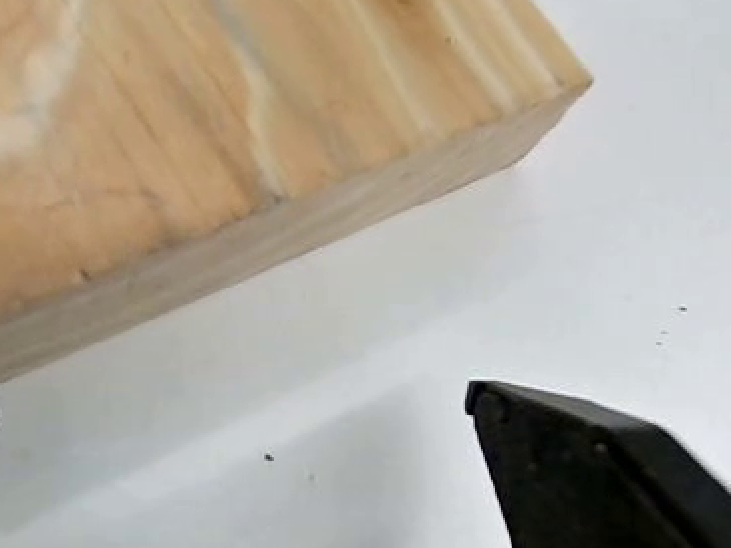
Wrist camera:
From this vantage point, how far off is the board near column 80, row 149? It's roughly 87 millimetres from the lens.
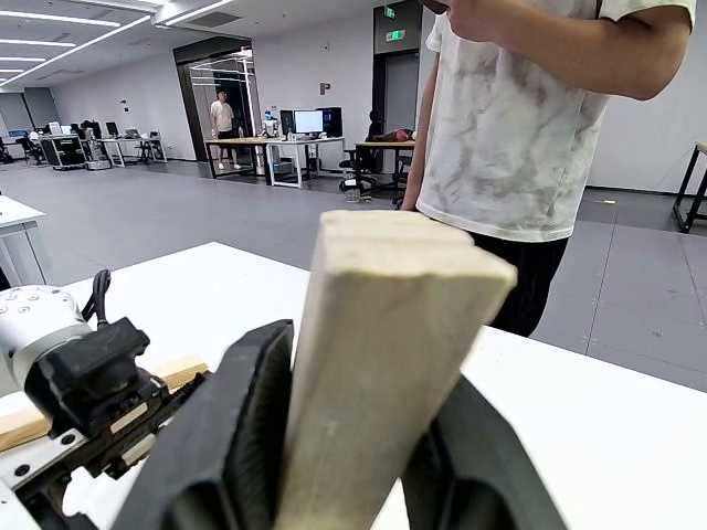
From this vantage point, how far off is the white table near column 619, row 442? It's roughly 292 millimetres from the lens.
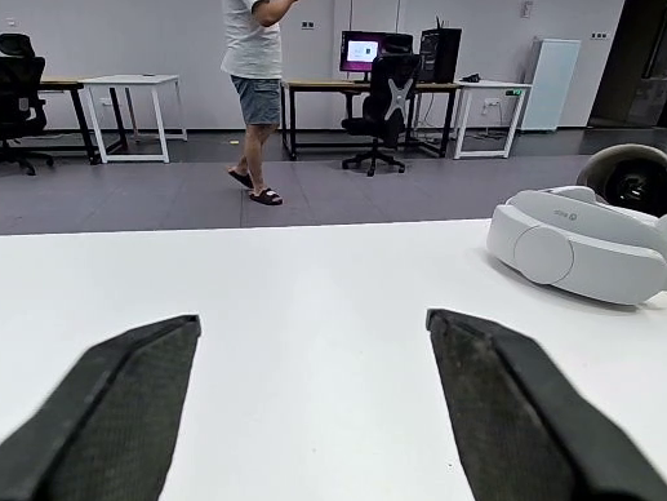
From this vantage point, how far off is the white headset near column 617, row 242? It's roughly 332 millimetres from the lens.
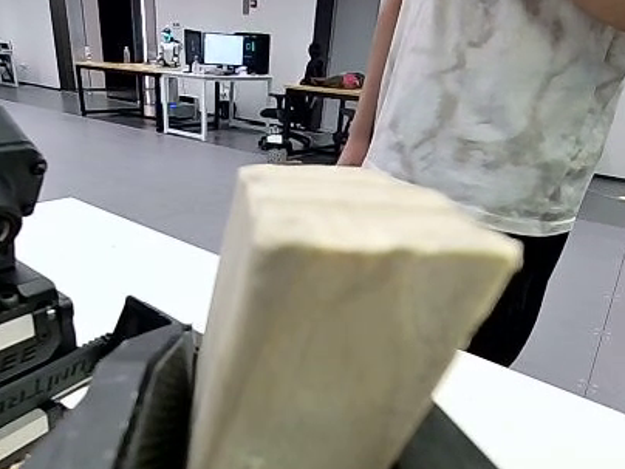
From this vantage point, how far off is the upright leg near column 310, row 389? It's roughly 55 millimetres from the lens.
